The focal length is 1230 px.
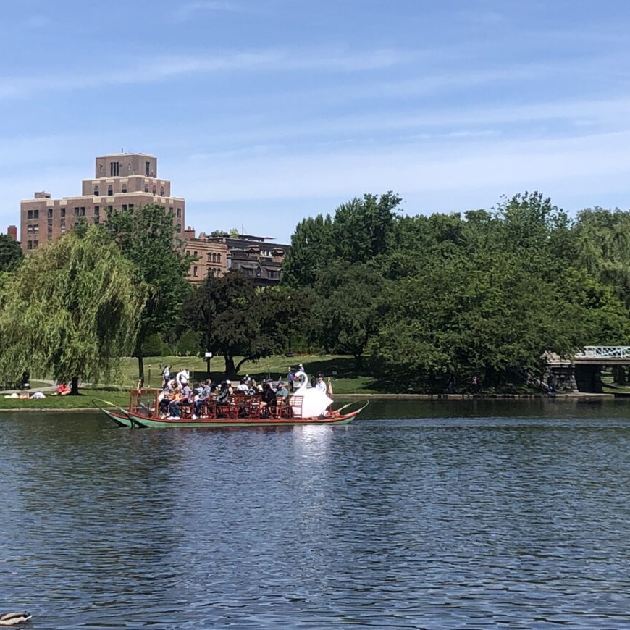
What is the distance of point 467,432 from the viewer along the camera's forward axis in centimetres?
5837

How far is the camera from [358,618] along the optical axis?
2056cm

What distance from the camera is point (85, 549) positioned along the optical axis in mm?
26521

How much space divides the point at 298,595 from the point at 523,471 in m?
20.7

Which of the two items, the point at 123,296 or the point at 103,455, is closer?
the point at 103,455

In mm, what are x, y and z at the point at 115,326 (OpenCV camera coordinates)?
(-12129, 729, 74740)

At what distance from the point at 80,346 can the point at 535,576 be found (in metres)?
51.0

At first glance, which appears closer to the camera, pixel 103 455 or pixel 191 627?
pixel 191 627

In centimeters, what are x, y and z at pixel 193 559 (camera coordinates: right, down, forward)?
(-251, 506, 2542)

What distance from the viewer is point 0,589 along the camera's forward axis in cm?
2250

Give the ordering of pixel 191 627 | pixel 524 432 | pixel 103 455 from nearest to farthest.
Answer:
pixel 191 627
pixel 103 455
pixel 524 432

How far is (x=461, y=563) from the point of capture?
81.9ft

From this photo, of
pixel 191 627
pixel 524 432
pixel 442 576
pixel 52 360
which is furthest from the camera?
pixel 52 360

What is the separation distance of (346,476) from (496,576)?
16558 mm

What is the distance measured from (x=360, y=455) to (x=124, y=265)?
34.3 meters

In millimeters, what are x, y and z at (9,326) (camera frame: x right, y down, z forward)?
(-17838, 699, 71731)

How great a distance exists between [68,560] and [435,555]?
764cm

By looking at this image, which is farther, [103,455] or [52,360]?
[52,360]

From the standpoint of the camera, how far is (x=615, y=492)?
36.1 meters

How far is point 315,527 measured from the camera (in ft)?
96.9

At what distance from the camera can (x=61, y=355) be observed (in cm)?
7169

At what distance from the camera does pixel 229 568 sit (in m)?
24.5

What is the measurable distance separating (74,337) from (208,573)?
1928 inches
